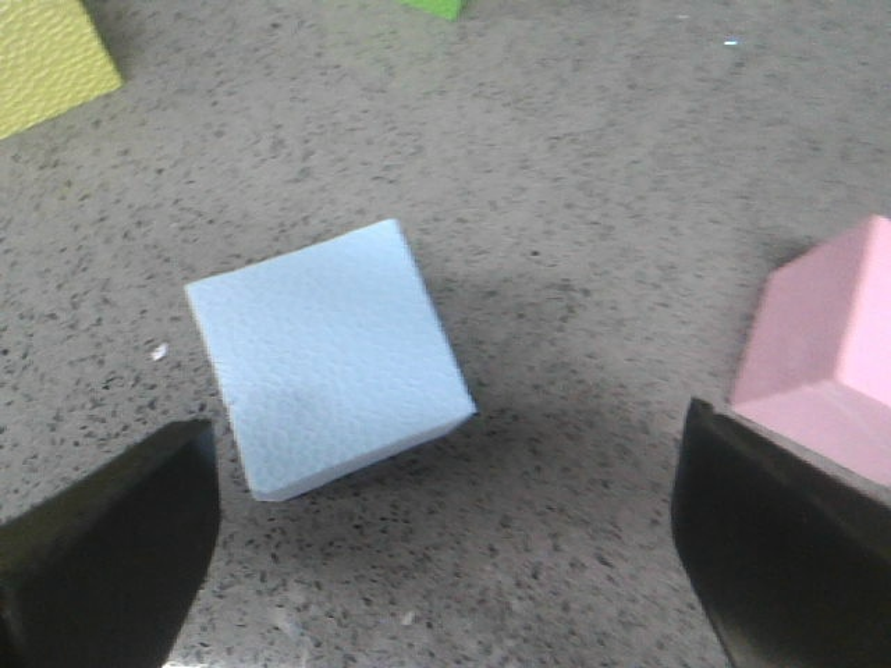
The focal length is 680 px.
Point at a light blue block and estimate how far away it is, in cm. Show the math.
Location: (327, 355)
Edges: (222, 396), (442, 326)
Apparent size = √((442 − 222)² + (396 − 326)²) = 231 px
Actual size ≈ 6.0 cm
Distance from the camera = focal length × actual size / apparent size = 680 × 6.0 / 231 = 17.7 cm
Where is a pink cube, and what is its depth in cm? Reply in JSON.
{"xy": [829, 362], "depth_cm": 20.4}
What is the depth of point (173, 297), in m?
0.24
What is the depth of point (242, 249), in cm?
24.8
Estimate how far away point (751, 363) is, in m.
0.25
